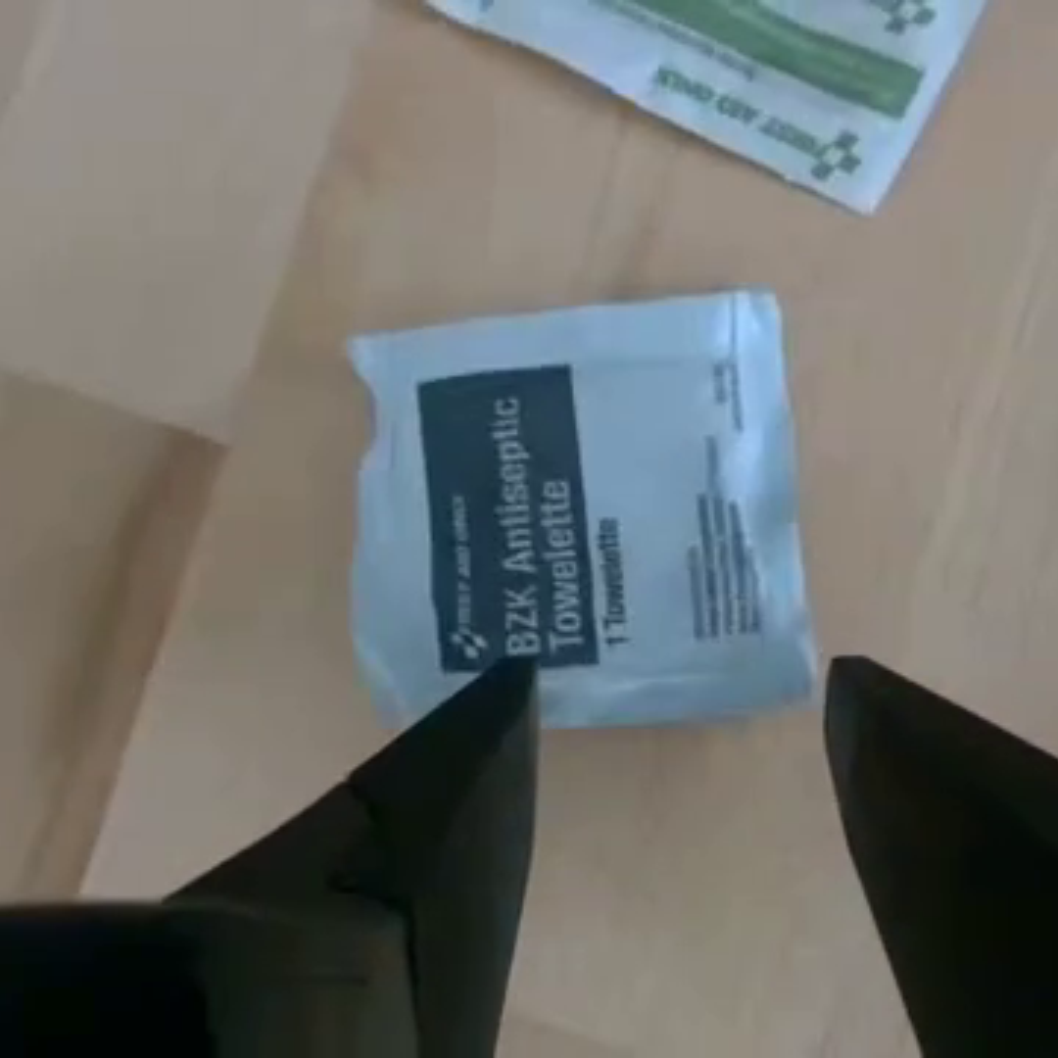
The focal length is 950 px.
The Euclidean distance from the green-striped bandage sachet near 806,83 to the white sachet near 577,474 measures 56 mm.
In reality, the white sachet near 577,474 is 54 mm wide.
